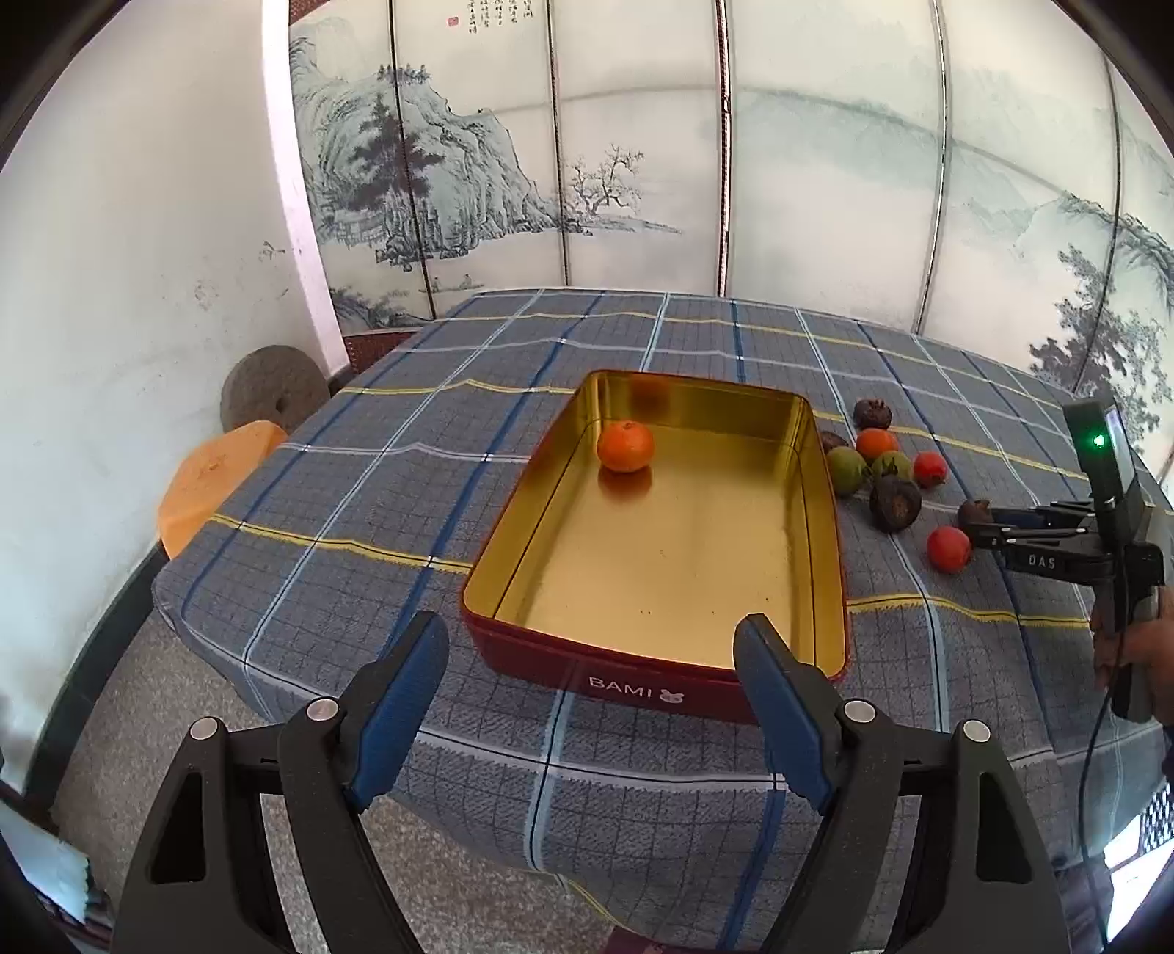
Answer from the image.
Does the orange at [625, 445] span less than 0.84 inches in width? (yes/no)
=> No.
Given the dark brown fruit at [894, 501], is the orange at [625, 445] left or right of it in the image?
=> left
